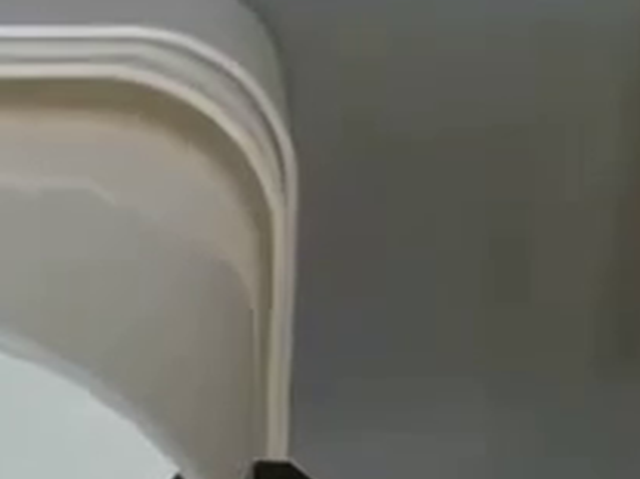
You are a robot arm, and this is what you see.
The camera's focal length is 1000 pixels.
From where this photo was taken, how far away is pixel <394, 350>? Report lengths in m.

0.278

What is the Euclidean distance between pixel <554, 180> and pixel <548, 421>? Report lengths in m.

0.068

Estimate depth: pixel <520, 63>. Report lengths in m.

0.250

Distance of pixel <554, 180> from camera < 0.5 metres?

Yes

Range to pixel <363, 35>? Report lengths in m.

0.249

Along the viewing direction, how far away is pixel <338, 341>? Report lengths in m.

0.277

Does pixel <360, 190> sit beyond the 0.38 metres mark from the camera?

No

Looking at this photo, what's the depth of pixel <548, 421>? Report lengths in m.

0.283

